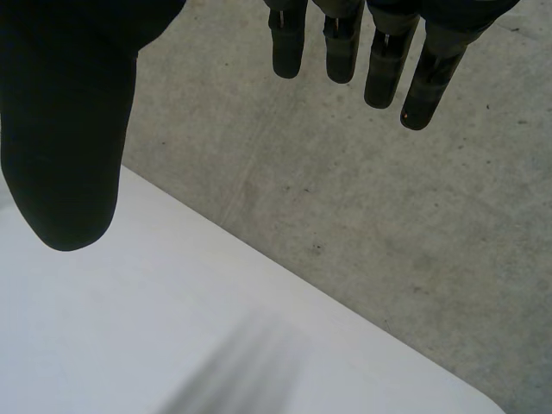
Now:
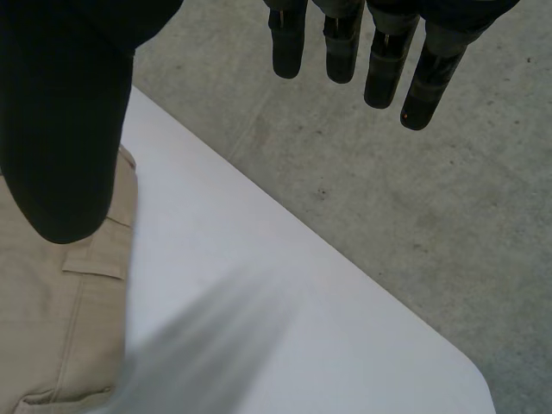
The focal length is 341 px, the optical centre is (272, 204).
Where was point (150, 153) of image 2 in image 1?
[145, 232]
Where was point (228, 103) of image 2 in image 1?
[215, 172]
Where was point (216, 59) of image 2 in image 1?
[198, 132]
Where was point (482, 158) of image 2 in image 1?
[463, 198]
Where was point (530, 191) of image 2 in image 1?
[513, 224]
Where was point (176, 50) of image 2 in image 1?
[160, 127]
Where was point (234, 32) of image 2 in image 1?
[213, 106]
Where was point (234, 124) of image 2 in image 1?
[223, 191]
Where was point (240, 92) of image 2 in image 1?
[225, 161]
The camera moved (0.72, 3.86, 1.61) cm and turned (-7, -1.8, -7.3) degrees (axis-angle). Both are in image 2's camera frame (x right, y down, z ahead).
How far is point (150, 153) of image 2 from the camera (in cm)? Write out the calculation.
In image 1: (145, 232)
Lens distortion: small
With the camera's turn undone = (145, 232) rotated by (7, 1.8, 7.3) degrees = (157, 175)
Parallax in y = 175 - 153 = 22 px
Pixels from centre = 175 - 204 = -29 px
Depth = (focal length · move down - pixels from centre · move ahead) / parallax = (341 · 3.86 - (-29) · 1.61) / 22 = (1316.26 - (-46.69)) / 22 = 1362.95 / 22 = 62.0 cm
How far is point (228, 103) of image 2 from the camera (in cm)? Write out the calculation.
In image 1: (215, 172)
Lens distortion: small
With the camera's turn undone = (215, 172) rotated by (7, 1.8, 7.3) degrees = (232, 123)
Parallax in y = 123 - 103 = 20 px
Pixels from centre = 123 - 204 = -81 px
Depth = (focal length · move down - pixels from centre · move ahead) / parallax = (341 · 3.86 - (-81) · 1.61) / 20 = (1316.26 - (-130.41)) / 20 = 1446.67 / 20 = 72.3 cm
